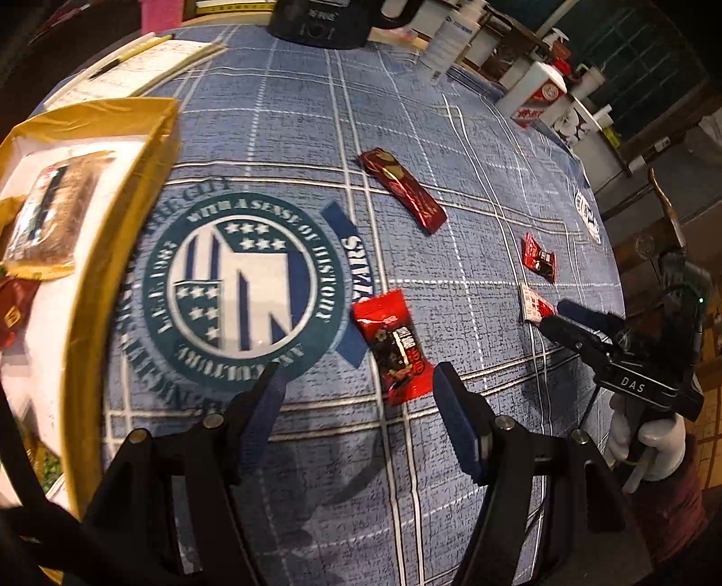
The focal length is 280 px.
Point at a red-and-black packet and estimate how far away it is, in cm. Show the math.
Position in the image: (387, 347)
Edges: (374, 296), (416, 398)
Span in the image = sqrt((416 - 374)^2 + (398 - 296)^2) = 110 px
Physical span: about 6.2 cm
Depth = focal length * physical span / span in the image = 280 * 6.2 / 110 = 15.8 cm
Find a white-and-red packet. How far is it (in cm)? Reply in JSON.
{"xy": [534, 307], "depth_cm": 21.3}
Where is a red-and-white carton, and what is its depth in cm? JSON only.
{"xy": [541, 97], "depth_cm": 30.1}
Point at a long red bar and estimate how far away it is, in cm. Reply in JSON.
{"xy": [401, 195], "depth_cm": 19.3}
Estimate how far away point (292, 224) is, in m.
0.162
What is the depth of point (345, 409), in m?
0.140
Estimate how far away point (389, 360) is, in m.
0.148
